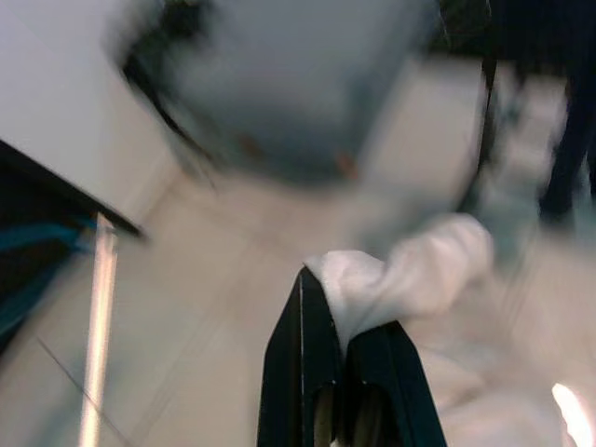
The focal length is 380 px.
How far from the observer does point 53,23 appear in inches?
30.24

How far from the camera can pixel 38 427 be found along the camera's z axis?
86.8 cm

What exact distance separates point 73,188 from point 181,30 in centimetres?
43.4

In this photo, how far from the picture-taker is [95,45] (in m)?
0.827

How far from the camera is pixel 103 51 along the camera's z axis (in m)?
0.841

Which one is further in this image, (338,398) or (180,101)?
(180,101)

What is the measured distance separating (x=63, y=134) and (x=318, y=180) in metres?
0.588

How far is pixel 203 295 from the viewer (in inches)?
35.52

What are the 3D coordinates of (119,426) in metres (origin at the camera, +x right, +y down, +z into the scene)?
(-0.390, 0.461, 0.823)

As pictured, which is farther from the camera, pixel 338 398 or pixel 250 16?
pixel 250 16

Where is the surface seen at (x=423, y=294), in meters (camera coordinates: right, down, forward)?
(0.030, 0.019, 0.090)

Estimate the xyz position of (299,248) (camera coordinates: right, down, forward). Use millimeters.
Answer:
(5, 73, 877)

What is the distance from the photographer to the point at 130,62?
2.739 feet

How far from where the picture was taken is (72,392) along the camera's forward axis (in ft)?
2.948

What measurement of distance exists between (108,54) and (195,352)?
0.700 metres

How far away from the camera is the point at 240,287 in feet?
2.889

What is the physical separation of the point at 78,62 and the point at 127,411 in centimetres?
77.3

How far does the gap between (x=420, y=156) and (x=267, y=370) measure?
86.3 centimetres

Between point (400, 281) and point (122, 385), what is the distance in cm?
96.3

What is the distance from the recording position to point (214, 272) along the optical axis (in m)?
0.920

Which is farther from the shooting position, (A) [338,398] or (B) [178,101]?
(B) [178,101]
